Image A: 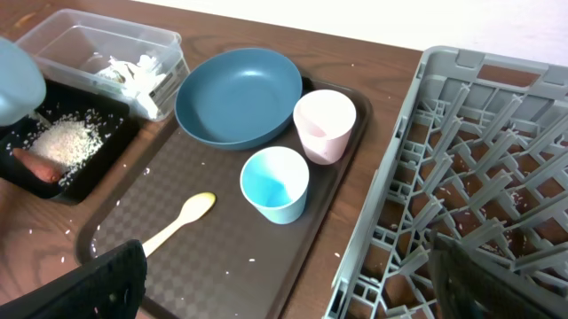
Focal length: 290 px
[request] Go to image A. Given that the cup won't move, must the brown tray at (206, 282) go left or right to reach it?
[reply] right
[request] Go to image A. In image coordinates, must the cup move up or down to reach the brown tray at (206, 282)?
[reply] down
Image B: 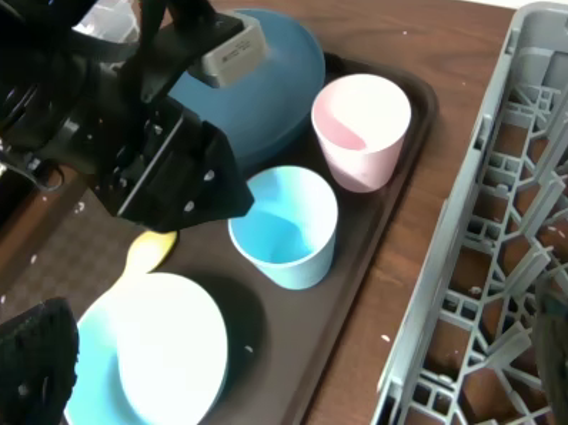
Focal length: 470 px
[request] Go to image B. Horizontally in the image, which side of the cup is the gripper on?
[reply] left
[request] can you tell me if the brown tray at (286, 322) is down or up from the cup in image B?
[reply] down
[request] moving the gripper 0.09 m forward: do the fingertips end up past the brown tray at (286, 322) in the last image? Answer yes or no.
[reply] no
